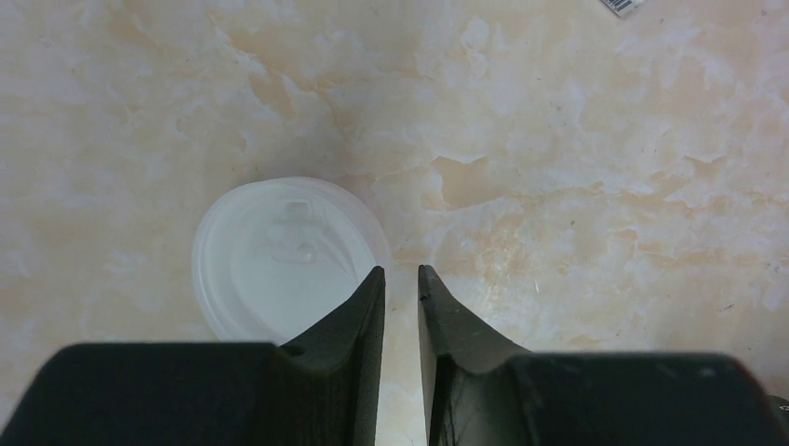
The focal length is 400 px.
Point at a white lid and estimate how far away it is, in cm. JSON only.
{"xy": [291, 245], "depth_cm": 20.4}
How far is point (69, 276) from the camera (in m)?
0.208
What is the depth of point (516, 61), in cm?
22.0
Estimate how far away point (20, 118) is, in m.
0.196
